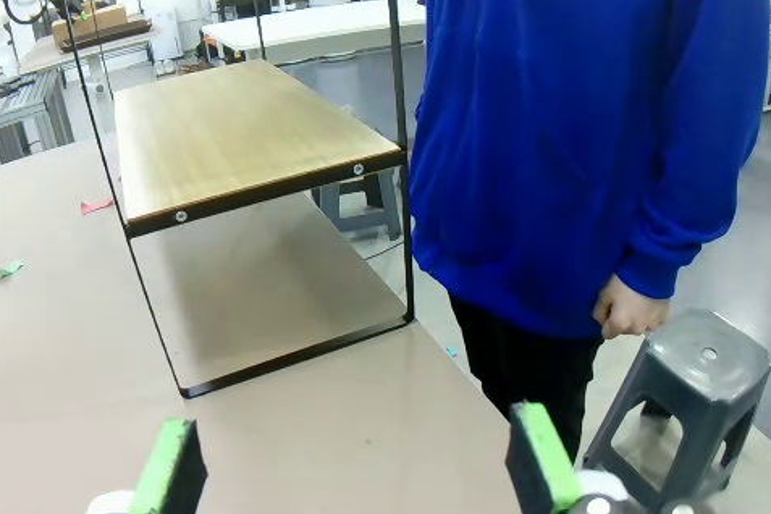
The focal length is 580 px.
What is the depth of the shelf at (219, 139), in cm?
49.8
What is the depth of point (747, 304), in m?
1.533
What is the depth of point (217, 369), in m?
0.473
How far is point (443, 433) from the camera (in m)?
0.391
